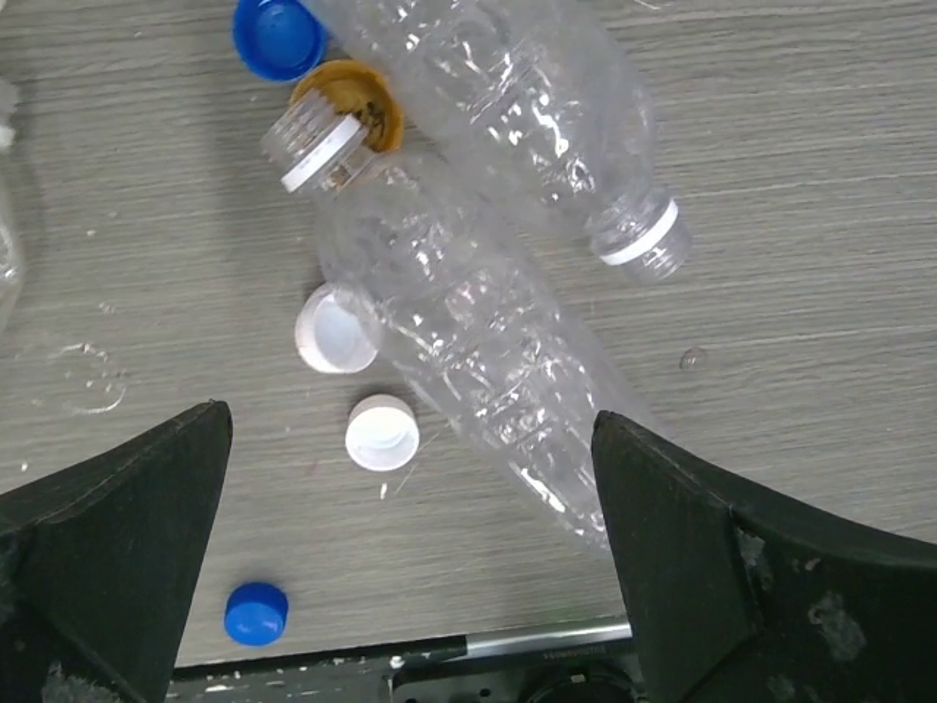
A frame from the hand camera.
In image coordinates, must the white cap at (382, 432) move up or down to reach the blue cap at (254, 621)?
down
Say right or left: which way should the blue cap at (254, 621) move to be centred horizontally in this photo?
right
Is the blue cap at (254, 621) too wide to fit in the gripper, which opens to 0.75 in?
yes
In the robot's view, is the white cap at (382, 432) wider than 2 in?
no
